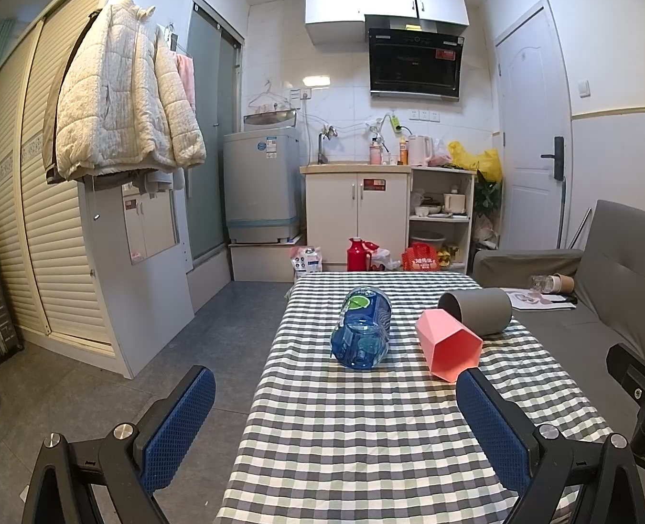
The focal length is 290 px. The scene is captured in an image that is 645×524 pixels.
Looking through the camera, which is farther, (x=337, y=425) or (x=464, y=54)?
(x=464, y=54)

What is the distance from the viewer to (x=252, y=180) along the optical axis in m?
1.913

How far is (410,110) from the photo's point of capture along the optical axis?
208.2 centimetres

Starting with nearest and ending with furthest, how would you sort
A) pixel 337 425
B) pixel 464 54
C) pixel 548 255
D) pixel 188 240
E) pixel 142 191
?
pixel 337 425 → pixel 548 255 → pixel 142 191 → pixel 188 240 → pixel 464 54

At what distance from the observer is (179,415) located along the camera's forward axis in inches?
2.94

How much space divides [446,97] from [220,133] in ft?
5.803

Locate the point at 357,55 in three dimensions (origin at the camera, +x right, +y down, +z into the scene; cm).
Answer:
(26.8, -173.1, 199.9)

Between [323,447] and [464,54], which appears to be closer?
[323,447]

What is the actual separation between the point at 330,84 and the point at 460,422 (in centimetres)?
247.8

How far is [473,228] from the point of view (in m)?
2.105

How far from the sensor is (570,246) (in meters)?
1.057

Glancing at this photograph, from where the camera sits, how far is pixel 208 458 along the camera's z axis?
2.198 ft

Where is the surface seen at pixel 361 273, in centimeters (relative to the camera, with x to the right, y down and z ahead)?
(8.9, 2.7, 66.1)

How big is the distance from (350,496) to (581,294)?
1264mm

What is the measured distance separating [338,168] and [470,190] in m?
0.971

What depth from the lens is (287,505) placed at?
0.538ft

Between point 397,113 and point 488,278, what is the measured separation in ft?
5.407

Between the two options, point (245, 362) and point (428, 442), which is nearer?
point (428, 442)

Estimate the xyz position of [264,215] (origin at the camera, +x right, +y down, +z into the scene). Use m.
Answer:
(-0.395, -0.320, 1.980)

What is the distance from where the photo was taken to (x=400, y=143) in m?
2.053

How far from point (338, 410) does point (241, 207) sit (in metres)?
1.893

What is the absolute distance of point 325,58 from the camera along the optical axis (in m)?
2.041

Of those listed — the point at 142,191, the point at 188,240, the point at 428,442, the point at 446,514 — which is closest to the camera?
the point at 446,514
